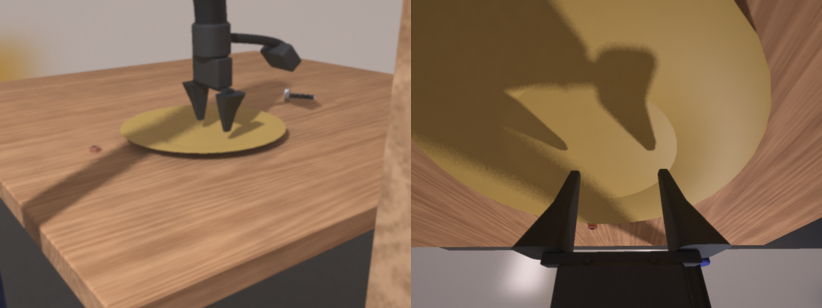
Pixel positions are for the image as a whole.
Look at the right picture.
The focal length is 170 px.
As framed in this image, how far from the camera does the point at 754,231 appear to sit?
292mm

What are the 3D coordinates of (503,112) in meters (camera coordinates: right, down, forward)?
(-0.073, -0.027, 0.113)

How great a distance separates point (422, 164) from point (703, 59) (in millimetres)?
242

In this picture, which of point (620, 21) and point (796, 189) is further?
point (796, 189)

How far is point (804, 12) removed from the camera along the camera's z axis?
77 mm

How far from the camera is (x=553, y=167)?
157 millimetres

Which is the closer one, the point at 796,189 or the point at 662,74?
the point at 662,74

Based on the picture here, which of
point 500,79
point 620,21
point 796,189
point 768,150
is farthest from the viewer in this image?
point 796,189

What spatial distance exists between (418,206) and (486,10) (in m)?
0.30

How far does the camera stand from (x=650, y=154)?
0.14 metres

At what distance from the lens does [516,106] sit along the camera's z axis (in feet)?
0.36

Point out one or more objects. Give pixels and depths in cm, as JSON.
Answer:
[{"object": "plate", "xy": [587, 99], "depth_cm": 10.5}, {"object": "nut", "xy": [592, 226], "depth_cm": 26.6}]

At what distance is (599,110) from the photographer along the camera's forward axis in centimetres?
11.1

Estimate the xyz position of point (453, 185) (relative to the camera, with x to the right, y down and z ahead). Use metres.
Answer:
(-0.179, 0.034, 0.190)

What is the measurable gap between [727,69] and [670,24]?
3.5cm

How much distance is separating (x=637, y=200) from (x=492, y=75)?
167 mm

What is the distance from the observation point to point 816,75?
3.83 inches

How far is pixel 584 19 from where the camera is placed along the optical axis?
70 mm
